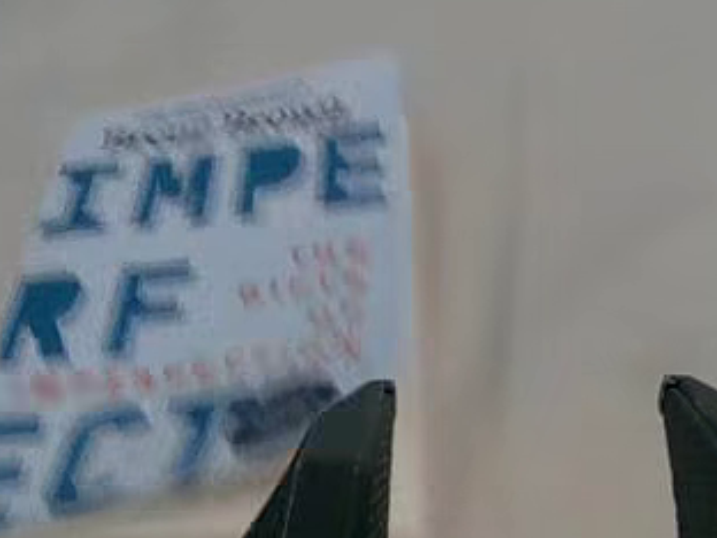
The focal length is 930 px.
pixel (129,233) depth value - 13.6 inches
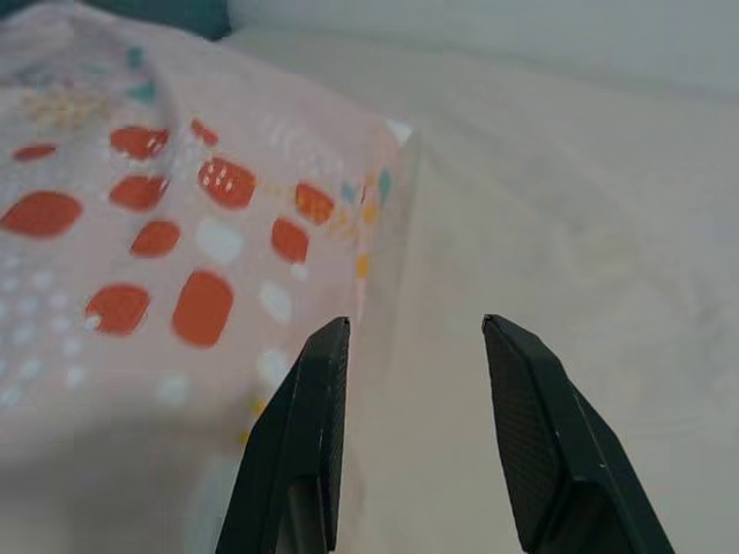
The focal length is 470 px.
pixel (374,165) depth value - 17.0 inches
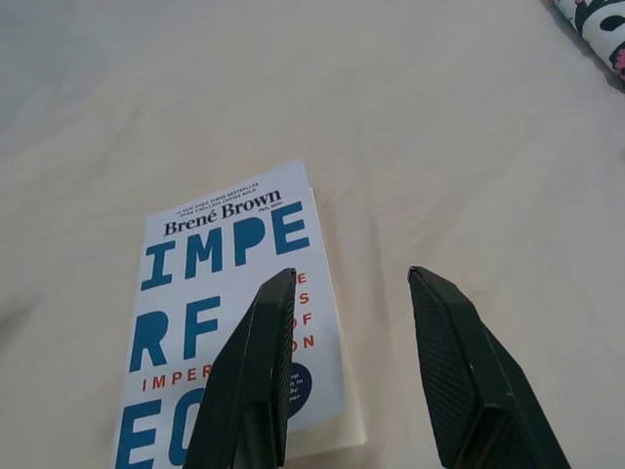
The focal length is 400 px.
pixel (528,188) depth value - 12.4 inches
